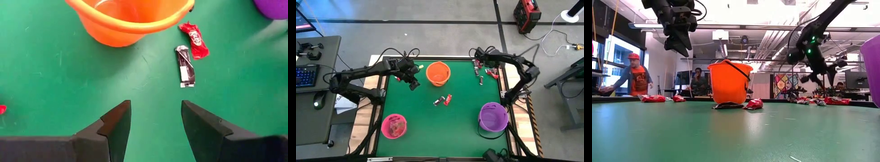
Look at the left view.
gripper-frame in-plane gripper move to the red candy located at (194, 38): 92 mm right and 38 mm up
lateral correction for the dark candy located at (184, 65): Right
fingertip plane to the red candy located at (194, 38): 219 mm
